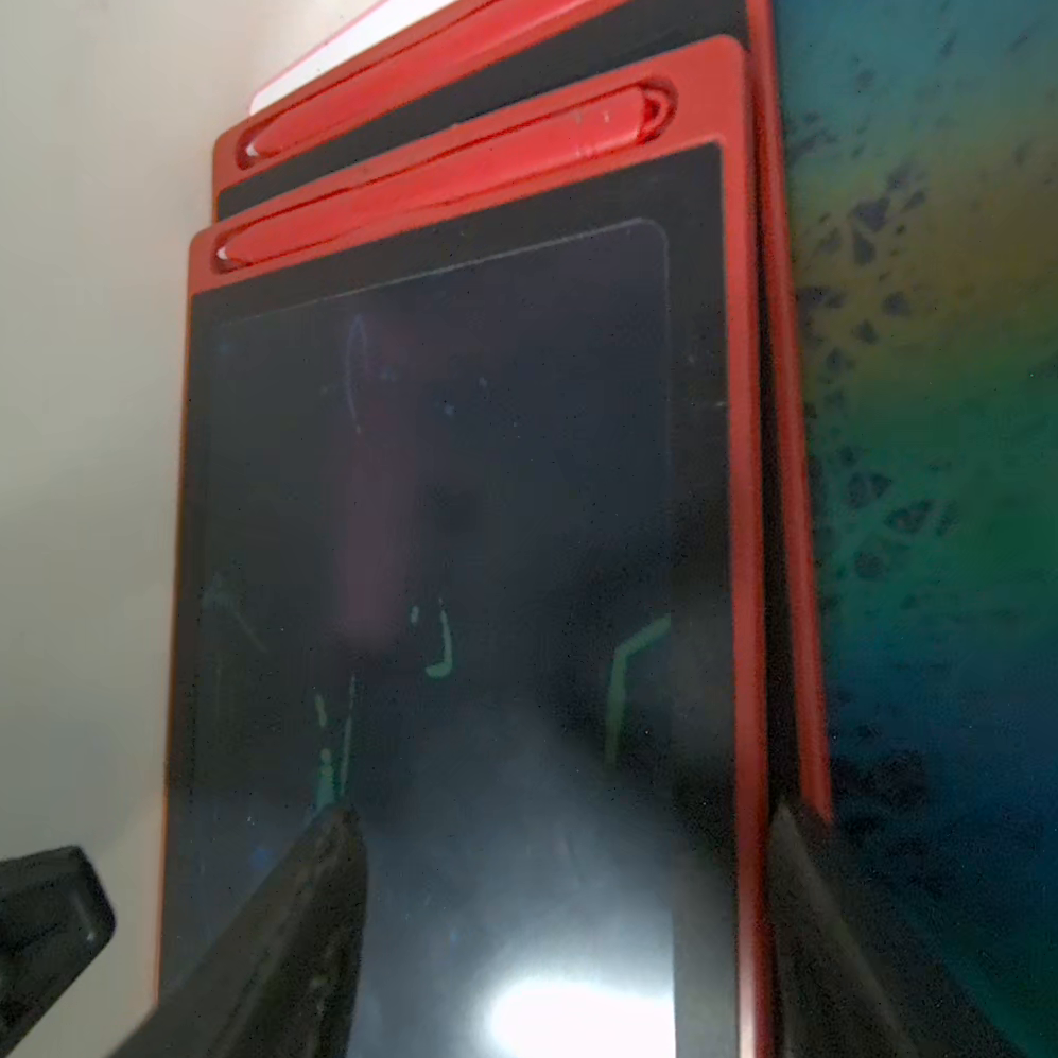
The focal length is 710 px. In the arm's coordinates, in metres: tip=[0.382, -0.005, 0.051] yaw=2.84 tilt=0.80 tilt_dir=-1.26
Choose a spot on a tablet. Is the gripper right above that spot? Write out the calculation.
Tablet: at (469, 582)
Spot straight below the gripper: (615, 833)
Error right in the image: about -0.030 m
Error up in the image: about 0.035 m
Image right, in the arm's axes = (cos(yaw), sin(yaw)) = (cos(2.84), sin(2.84)) = (-0.955, 0.297)
Image up, in the arm's axes = (-sin(yaw), cos(yaw)) = (-0.297, -0.955)
Move = error right * image right + error up * image up = -0.030 * (-0.955, 0.297) + 0.035 * (-0.297, -0.955) = (0.018, -0.042) m
Goal = tip + move = (0.382, -0.005) + (0.018, -0.042) = (0.400, -0.047) m
Distance to move = sqrt(0.018^2 + (-0.042)^2) = 0.046 m
Lined up (within 0.02 m)? 0.046 >= 0.02, so no
